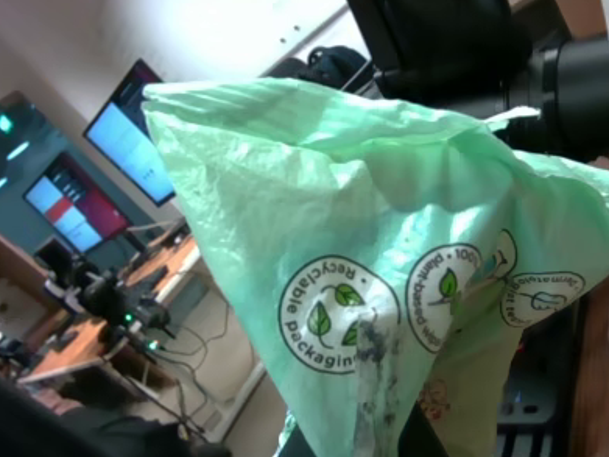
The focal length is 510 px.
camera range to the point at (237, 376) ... 2.3 metres
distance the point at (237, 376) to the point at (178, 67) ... 1.8 metres
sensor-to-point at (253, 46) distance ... 2.8 metres
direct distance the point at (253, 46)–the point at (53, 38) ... 1.2 metres
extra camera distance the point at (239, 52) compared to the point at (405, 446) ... 2.7 metres
